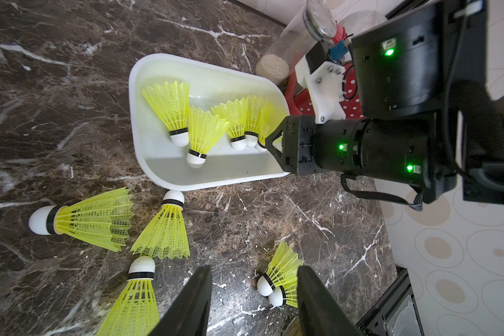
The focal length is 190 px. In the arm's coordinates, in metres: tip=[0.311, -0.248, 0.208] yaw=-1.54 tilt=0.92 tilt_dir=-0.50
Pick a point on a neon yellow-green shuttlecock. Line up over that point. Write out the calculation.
Neon yellow-green shuttlecock: at (161, 240)
Where the gripper would land: (178, 248)
Offset right in the picture ≈ -0.022 m
Offset up in the picture ≈ 0.010 m
Picture right, in the arm's axes = (cos(yaw), sin(yaw)) = (cos(-1.54), sin(-1.54)) = (0.031, -1.000)
Picture up, in the arm's axes = (-sin(yaw), cos(yaw)) = (1.000, 0.031)
Move = offset right × picture right + offset up × picture up = -0.022 × (0.031, -1.000) + 0.010 × (1.000, 0.031) = (0.009, 0.022) m
Goal = tip + move = (0.311, -0.248) + (0.009, 0.022) = (0.320, -0.226) m
Distance to move = √(0.009² + 0.022²) = 0.024 m
Lined up to begin with (within 0.02 m)? 0.024 ≥ 0.02, so no
